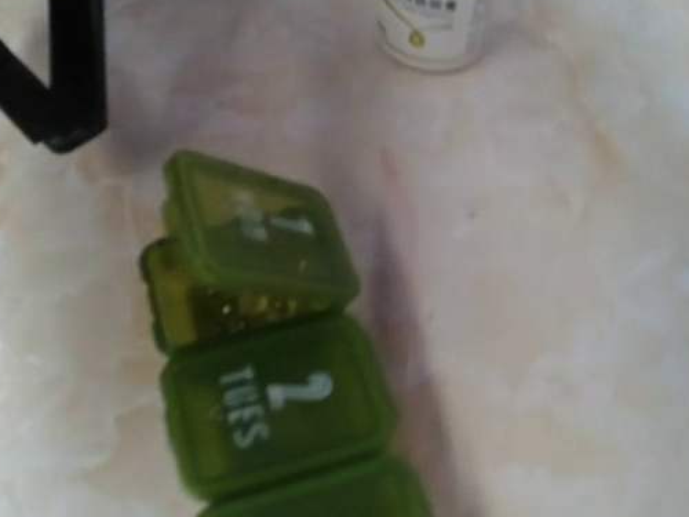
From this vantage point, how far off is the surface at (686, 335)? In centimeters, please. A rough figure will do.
That's 17 centimeters.
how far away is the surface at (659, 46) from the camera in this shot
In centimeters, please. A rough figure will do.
Looks like 22 centimeters.
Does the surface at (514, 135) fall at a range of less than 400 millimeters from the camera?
yep
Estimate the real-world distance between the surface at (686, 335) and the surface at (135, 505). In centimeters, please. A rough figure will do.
My estimate is 14 centimeters.
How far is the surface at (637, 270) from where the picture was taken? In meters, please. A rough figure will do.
Its depth is about 0.18 meters.
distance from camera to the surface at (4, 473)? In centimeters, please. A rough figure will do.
Approximately 14 centimeters.
